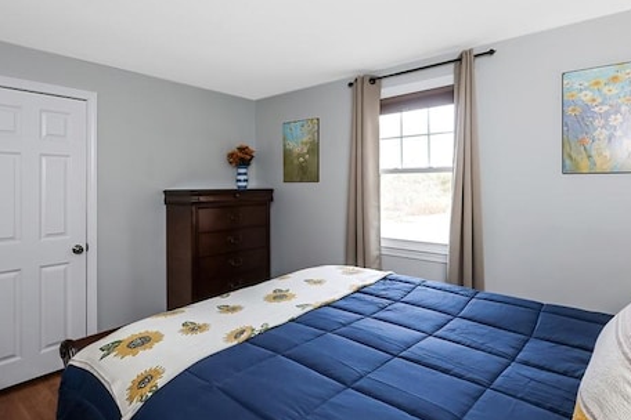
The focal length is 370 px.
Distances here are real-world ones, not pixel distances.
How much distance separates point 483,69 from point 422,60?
0.48 meters

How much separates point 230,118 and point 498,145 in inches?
103

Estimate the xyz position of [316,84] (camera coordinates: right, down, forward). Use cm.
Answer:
(0, -128, 364)

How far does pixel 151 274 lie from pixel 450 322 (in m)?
2.63

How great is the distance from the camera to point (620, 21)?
7.47 feet

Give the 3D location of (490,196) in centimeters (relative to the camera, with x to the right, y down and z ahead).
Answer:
(126, -11, 278)

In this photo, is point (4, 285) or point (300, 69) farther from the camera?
point (300, 69)

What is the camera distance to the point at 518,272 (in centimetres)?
272

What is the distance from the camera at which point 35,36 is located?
89.3 inches

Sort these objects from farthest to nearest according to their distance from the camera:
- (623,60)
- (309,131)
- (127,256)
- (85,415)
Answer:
(309,131) → (127,256) → (623,60) → (85,415)

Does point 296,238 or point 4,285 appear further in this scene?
point 296,238

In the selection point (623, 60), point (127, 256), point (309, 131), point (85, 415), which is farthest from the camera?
point (309, 131)

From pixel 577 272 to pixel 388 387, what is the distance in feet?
6.48

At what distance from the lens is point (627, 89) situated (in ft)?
7.47

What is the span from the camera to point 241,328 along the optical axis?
5.16 ft

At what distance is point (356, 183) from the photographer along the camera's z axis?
10.9 feet

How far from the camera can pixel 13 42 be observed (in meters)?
2.33

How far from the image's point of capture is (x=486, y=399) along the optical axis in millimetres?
1143

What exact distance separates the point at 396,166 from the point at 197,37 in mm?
1991

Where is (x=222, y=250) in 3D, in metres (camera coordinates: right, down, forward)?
(-0.88, 0.37, 3.39)

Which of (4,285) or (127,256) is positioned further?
(127,256)

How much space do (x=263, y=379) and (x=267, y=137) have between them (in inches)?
128

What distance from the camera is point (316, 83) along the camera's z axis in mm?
3608
